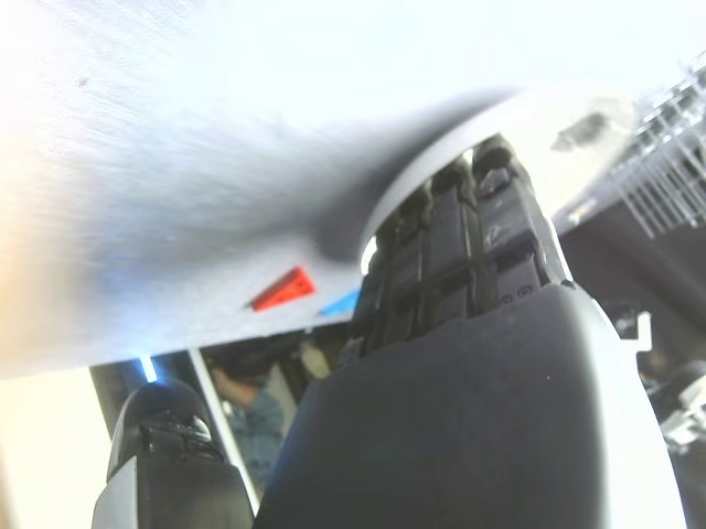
From where this photo was taken, how far away is point 93,399? Use a full sentence.
The camera sees point 93,399 at a depth of 434 mm.
Seen from the camera, which is farther off, point 252,73 or point 666,258? Use a full sentence.
Of point 252,73 and point 666,258, the more distant from the viewpoint is point 666,258.
What's the distance from my viewpoint to point 344,196? Use a full sentence.
In camera coordinates, point 344,196 has a depth of 196 mm.
Who's farther from the camera here, point 154,122 or point 387,137? Use a full sentence.
Looking at point 154,122 and point 387,137, the one further back is point 387,137.
please estimate depth for point 246,311
Use a full sentence.
The camera sees point 246,311 at a depth of 281 mm.
